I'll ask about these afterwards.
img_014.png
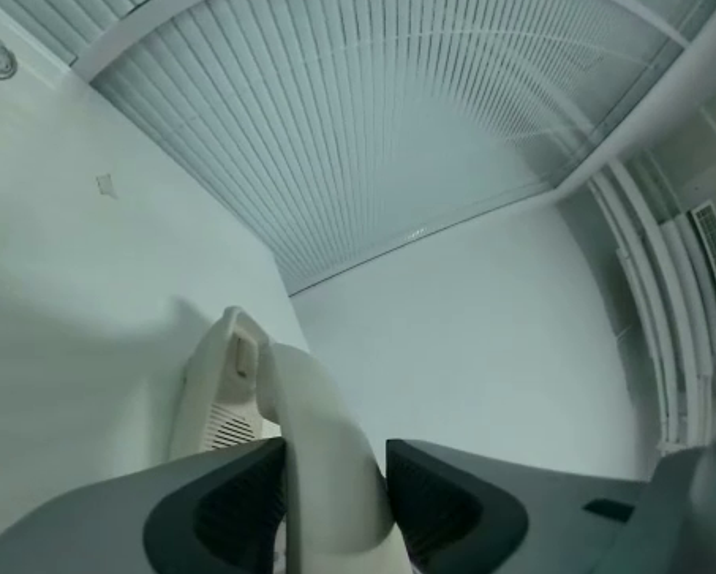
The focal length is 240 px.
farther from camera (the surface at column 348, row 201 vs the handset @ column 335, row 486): the surface at column 348, row 201
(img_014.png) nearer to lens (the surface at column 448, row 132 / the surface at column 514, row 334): the surface at column 448, row 132
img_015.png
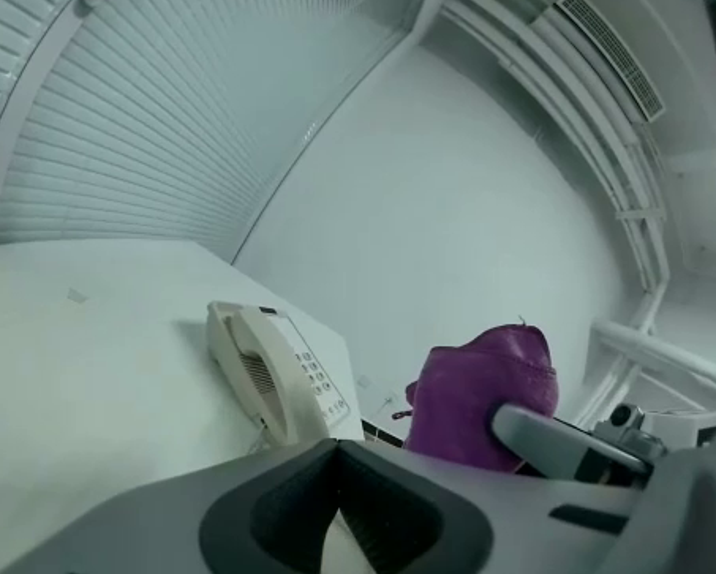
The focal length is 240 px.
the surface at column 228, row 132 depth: 0.58 meters
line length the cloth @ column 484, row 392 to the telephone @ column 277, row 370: 0.19 meters
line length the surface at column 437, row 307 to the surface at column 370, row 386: 0.74 meters
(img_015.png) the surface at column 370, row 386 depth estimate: 1.64 meters
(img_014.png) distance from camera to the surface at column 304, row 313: 1.22 meters
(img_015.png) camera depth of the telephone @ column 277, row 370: 0.23 meters
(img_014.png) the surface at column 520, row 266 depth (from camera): 1.29 meters
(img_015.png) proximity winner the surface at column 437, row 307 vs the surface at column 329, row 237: the surface at column 329, row 237
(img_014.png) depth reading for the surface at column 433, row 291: 1.24 meters
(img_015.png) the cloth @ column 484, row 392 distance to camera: 0.15 meters
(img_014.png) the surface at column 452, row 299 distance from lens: 1.24 meters
